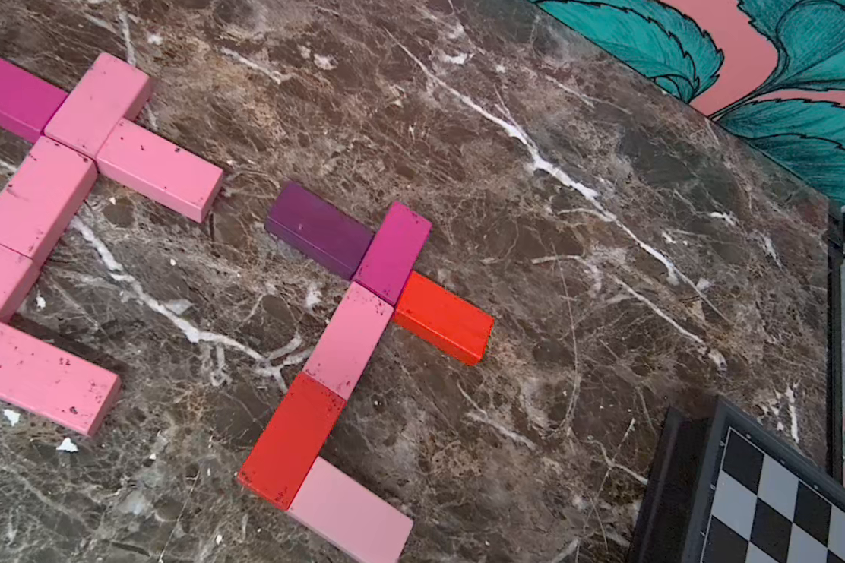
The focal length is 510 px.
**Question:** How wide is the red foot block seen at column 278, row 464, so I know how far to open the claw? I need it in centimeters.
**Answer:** 2.9 cm

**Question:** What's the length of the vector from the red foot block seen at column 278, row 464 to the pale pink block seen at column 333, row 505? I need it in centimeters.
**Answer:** 3.4 cm

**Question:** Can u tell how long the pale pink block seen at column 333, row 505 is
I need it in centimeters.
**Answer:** 5.9 cm

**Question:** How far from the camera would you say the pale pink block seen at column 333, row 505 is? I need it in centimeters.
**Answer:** 25.9 cm

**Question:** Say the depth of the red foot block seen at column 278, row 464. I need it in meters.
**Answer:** 0.257 m

